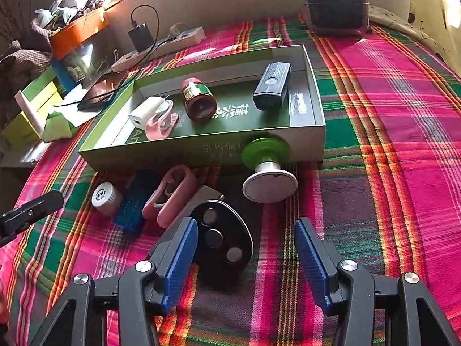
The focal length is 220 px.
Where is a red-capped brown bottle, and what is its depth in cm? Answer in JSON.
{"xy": [199, 98], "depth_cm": 20.3}
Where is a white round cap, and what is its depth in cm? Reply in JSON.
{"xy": [104, 197], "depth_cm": 16.6}
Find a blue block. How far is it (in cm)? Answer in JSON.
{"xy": [134, 204], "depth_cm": 15.9}
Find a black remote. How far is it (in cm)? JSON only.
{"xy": [273, 85], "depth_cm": 19.9}
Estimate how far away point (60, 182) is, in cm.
23.5
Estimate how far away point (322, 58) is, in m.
0.268
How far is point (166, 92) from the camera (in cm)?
29.0
